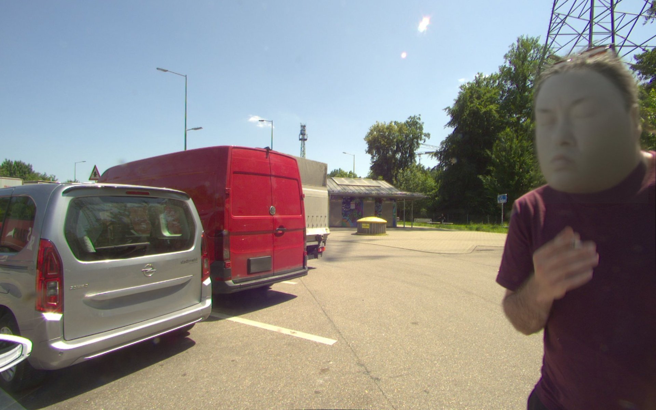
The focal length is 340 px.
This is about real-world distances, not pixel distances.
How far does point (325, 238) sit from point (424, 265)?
304 cm

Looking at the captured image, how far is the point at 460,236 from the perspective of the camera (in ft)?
66.8

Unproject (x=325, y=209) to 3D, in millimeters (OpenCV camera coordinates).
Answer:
(-86, -40, 9476)

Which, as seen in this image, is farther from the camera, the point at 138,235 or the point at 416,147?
the point at 416,147

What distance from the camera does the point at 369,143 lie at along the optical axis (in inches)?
2492

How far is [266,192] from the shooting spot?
17.9 ft

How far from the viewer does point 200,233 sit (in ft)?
13.0

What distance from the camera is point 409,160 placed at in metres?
65.7

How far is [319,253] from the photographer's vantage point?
30.7 ft

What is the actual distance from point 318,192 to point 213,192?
4.44 metres

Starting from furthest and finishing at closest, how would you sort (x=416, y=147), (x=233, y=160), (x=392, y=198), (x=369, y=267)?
1. (x=416, y=147)
2. (x=392, y=198)
3. (x=369, y=267)
4. (x=233, y=160)

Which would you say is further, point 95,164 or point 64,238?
point 95,164

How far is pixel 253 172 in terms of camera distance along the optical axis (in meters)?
5.27

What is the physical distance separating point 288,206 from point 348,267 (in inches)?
167

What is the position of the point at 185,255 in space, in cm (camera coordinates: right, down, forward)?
(-158, 47, 370)

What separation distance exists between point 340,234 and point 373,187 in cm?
1023

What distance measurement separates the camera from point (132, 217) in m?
3.26

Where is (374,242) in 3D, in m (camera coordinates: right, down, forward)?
(2.45, 1.56, 17.63)

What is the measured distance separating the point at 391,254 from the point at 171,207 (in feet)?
32.7

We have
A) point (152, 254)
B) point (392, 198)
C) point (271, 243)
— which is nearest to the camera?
point (152, 254)

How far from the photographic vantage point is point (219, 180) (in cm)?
498

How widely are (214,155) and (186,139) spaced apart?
2458 cm

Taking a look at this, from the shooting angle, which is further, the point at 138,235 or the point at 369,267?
the point at 369,267
